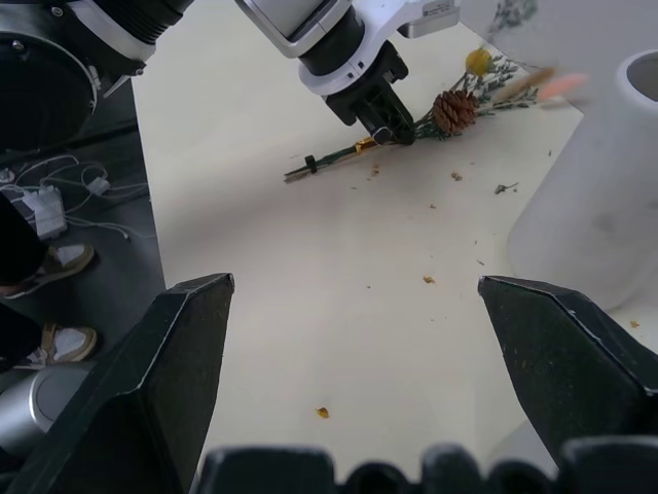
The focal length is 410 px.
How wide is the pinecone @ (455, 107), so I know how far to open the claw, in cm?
Around 3.9 centimeters
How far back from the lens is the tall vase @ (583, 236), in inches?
Around 8.5 inches
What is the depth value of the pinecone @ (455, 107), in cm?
Around 35.9 centimeters
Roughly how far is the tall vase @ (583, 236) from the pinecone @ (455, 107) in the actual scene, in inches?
Around 7.4 inches
